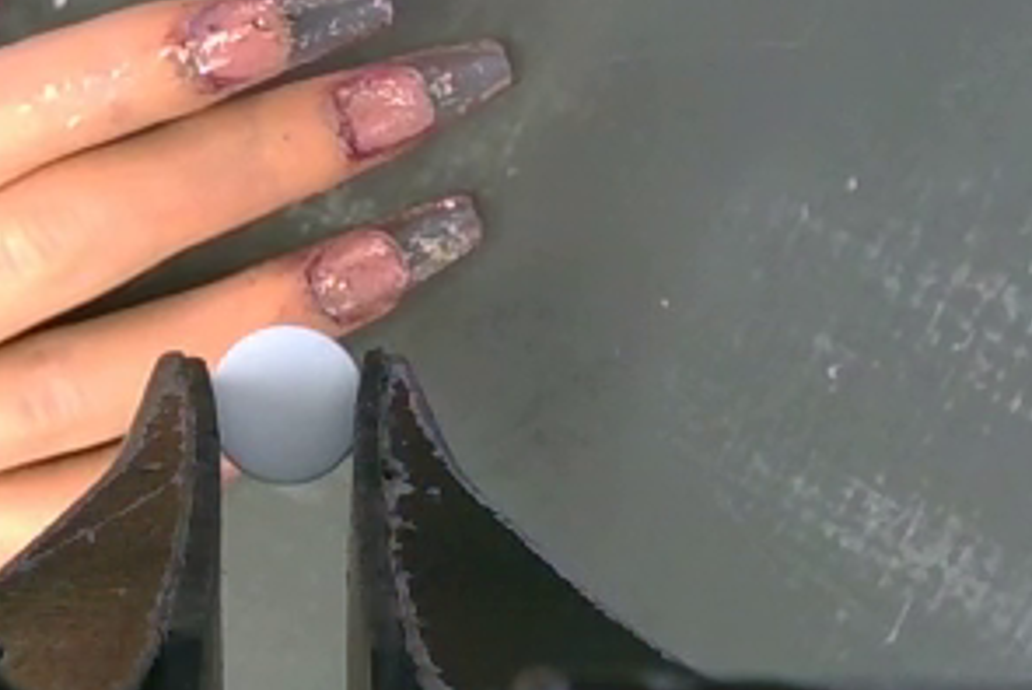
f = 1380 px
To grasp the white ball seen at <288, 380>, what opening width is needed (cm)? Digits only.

1.3

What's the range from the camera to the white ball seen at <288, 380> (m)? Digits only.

0.132

